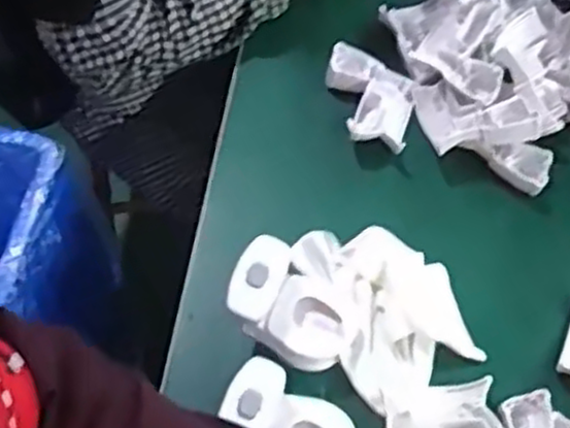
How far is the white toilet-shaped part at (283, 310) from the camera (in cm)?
63.0
